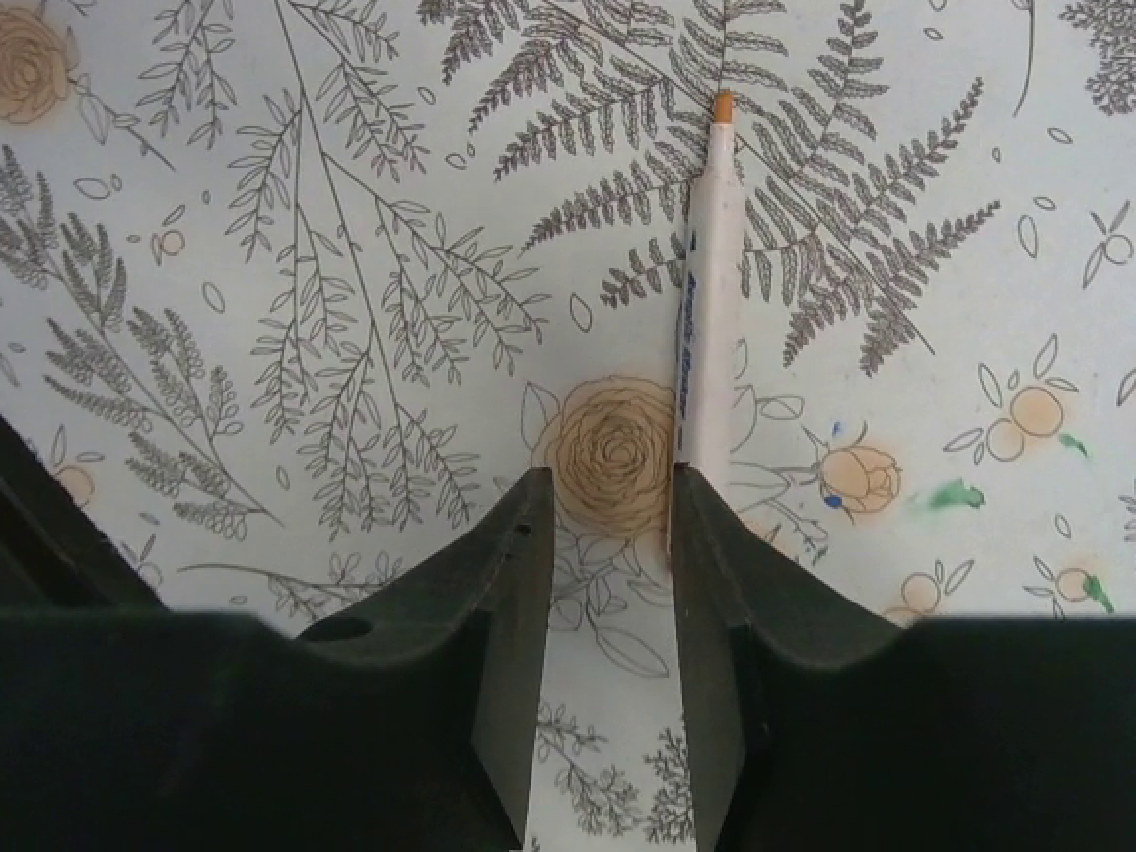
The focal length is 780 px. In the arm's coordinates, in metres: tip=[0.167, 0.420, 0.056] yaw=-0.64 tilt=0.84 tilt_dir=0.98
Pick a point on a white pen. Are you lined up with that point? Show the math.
White pen: pixel (718, 202)
Spot straight below the gripper: (623, 461)
Gap right in the image ≈ 0.022 m
Gap up in the image ≈ 0.061 m
Image right, in the arm's axes = (cos(yaw), sin(yaw)) = (cos(-0.64), sin(-0.64)) = (0.802, -0.597)
Image up, in the arm's axes = (-sin(yaw), cos(yaw)) = (0.597, 0.802)
Move = gap right × image right + gap up × image up = 0.022 × (0.802, -0.597) + 0.061 × (0.597, 0.802) = (0.054, 0.036) m
New position = tip + move = (0.167, 0.420) + (0.054, 0.036) = (0.221, 0.456) m
Length of the move = √(0.054² + 0.036²) = 0.065 m
Lined up (within 0.02 m)? 0.065 ≥ 0.02, so no
